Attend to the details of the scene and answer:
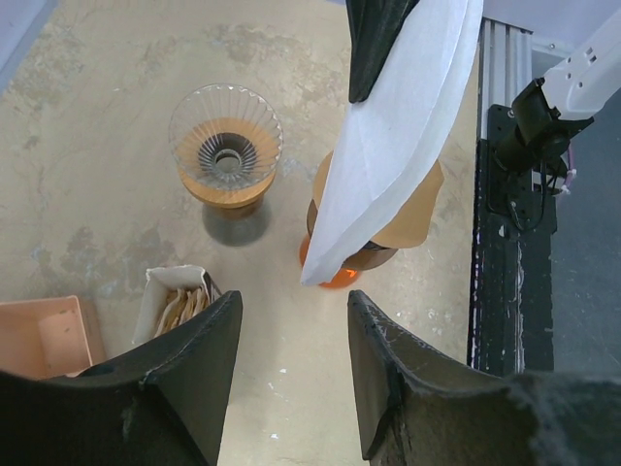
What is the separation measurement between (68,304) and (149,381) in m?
0.442

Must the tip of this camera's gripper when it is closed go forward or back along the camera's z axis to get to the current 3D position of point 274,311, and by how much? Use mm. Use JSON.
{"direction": "forward", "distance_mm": 329}

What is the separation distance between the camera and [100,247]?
475mm

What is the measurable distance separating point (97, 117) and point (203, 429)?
57.0cm

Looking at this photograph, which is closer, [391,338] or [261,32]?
[391,338]

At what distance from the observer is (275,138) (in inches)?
13.65

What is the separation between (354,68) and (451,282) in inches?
16.45

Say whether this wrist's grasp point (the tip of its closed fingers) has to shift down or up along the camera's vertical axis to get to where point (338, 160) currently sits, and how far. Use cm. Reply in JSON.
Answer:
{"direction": "up", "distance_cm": 5.9}

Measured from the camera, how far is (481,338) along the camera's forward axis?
499 millimetres

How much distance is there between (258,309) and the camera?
18.74 inches

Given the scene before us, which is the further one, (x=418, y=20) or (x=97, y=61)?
(x=97, y=61)

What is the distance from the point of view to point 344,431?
0.441 meters

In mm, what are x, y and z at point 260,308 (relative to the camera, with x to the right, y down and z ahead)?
(-69, 91, 476)

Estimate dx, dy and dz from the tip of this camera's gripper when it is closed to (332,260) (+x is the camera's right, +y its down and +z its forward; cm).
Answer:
(1.5, -1.5, 0.6)

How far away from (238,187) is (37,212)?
0.303 m

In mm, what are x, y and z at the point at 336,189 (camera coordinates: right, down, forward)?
(9, -20, 161)

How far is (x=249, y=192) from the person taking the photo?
37.2 cm

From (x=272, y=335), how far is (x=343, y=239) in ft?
1.158

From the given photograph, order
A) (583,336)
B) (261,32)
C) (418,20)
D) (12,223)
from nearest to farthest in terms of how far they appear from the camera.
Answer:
(418,20) → (12,223) → (583,336) → (261,32)

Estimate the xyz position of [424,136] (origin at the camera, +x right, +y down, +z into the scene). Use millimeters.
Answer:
(33, -31, 115)

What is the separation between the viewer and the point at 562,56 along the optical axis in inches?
27.40

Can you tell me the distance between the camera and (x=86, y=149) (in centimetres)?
51.8

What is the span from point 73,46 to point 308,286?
1.685 feet

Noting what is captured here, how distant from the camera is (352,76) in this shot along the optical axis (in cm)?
17.0

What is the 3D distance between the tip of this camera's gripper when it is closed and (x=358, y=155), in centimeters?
6.2

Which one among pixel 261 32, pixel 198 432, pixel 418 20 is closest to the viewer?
pixel 198 432

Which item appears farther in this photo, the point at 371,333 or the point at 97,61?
the point at 97,61
